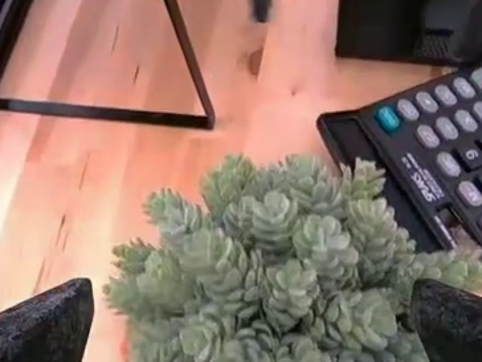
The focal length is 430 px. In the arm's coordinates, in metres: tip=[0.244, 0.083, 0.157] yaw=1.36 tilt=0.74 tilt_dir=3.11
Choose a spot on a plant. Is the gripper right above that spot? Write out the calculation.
Plant: pixel (262, 300)
Going straight down, the gripper lands at: (265, 318)
Gap right in the image ~ -0.001 m
Gap up in the image ~ 0.005 m
Image right, in the arm's axes = (cos(yaw), sin(yaw)) = (cos(1.36), sin(1.36)) = (0.209, 0.978)
Image up, in the arm's axes = (-sin(yaw), cos(yaw)) = (-0.978, 0.209)
Move = gap right * image right + gap up * image up = -0.001 * (0.209, 0.978) + 0.005 * (-0.978, 0.209) = (-0.005, 0.000) m
Goal = tip + move = (0.244, 0.083) + (-0.005, 0.000) = (0.239, 0.083) m
Distance to move = sqrt((-0.005)**2 + 0.000**2) = 0.005 m
Lined up (within 0.02 m)? 0.005 < 0.02, so yes
